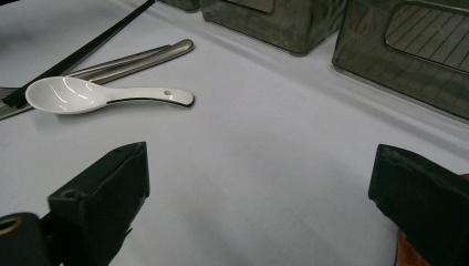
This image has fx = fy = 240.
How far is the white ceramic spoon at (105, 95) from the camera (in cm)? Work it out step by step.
Physical size ≈ 13.2 cm
Opposite edges: (25, 95), (194, 95)
Size in pixels = 194 − 25 = 169 px
Depth = focal length × physical size ÷ size in pixels = 240 × 13.2 ÷ 169 = 18.7 cm
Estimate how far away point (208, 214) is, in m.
0.134
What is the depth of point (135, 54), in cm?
24.7
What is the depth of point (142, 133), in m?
0.180
